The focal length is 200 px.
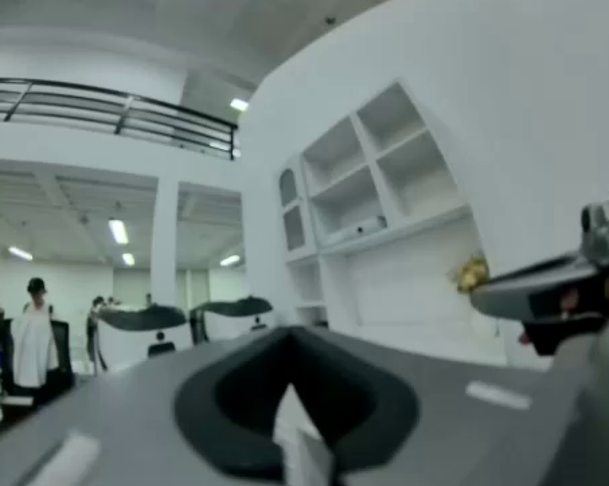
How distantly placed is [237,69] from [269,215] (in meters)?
3.247

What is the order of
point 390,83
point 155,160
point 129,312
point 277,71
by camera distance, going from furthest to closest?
1. point 277,71
2. point 155,160
3. point 129,312
4. point 390,83

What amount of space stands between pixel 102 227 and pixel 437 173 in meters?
4.622

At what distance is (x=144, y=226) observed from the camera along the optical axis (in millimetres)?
3031

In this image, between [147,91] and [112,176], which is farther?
[147,91]

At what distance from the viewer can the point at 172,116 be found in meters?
2.053

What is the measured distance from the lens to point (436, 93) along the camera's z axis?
76.7cm

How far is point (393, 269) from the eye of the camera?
993 millimetres

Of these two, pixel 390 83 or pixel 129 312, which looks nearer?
pixel 390 83

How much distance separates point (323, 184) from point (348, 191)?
0.704 ft

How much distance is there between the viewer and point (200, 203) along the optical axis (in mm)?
2843

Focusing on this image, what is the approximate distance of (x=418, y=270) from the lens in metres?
0.899

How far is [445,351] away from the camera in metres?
0.771

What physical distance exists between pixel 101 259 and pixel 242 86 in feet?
17.385

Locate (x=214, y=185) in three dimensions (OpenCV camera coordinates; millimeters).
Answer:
(-1033, -655, 2127)

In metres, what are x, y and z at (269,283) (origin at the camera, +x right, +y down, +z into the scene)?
(-0.309, 0.370, 1.778)

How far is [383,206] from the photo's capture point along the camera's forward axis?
2.613ft

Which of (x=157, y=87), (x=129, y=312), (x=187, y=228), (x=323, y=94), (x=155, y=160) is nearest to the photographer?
(x=129, y=312)

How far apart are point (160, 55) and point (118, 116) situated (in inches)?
65.98

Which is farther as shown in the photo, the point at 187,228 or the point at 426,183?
the point at 187,228

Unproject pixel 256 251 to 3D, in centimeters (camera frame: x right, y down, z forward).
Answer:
(-48.4, 9.1, 199.0)

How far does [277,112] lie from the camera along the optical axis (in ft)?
5.992

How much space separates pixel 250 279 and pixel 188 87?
3771 mm
